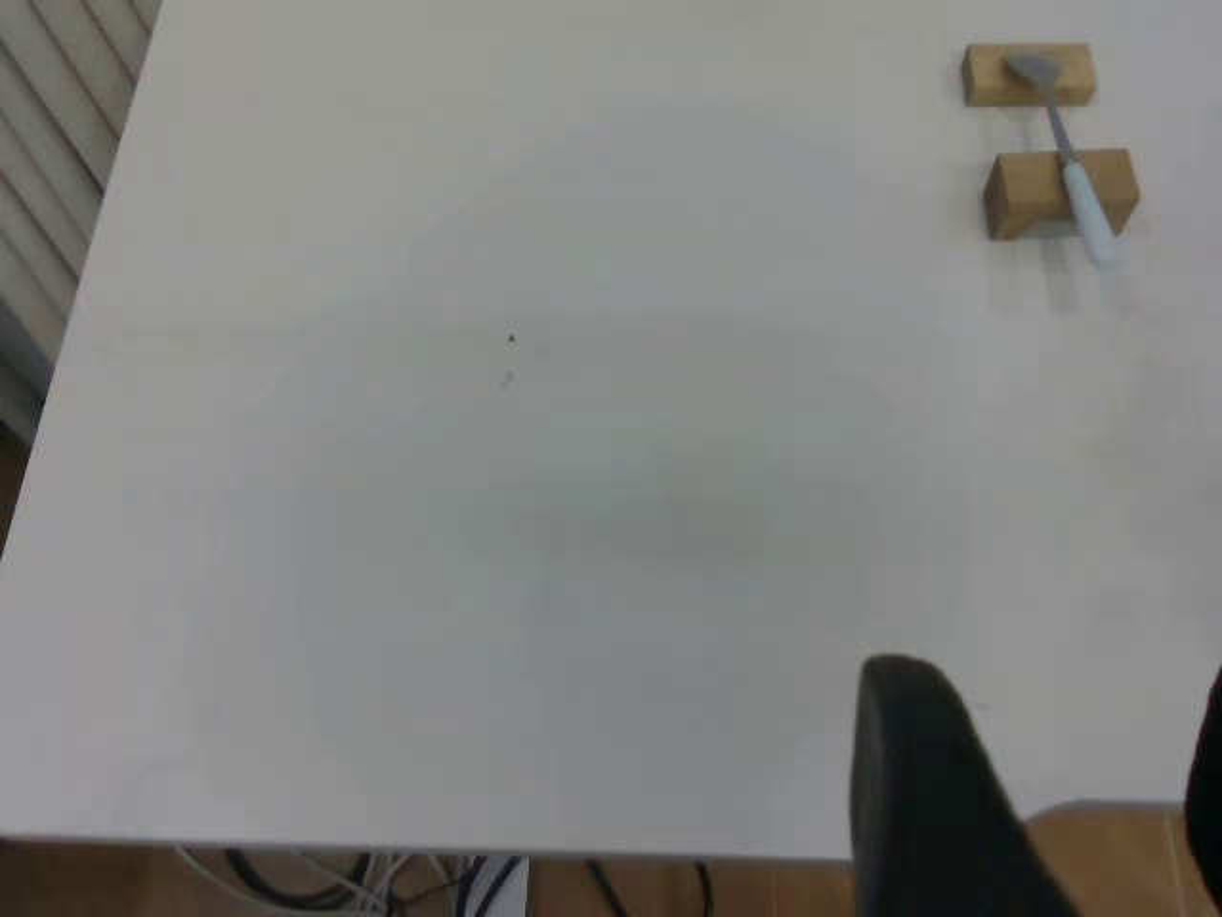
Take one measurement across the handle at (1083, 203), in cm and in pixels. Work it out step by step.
True size ≈ 5.1 cm
Edge pixels: (1067, 166), (1109, 262)
Apparent size = √((1109 - 1067)² + (262 - 166)²) = 105 px
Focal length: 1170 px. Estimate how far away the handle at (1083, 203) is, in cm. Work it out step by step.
Distance = focal length · true size / apparent size = 1170 · 5.1 / 105 = 56.8 cm
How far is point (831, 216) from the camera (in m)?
0.58
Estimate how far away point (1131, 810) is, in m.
0.45
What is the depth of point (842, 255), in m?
0.57
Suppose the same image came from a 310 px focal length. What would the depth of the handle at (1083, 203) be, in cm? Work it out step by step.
Distance = focal length · true size / apparent size = 310 · 5.1 / 105 = 15.1 cm
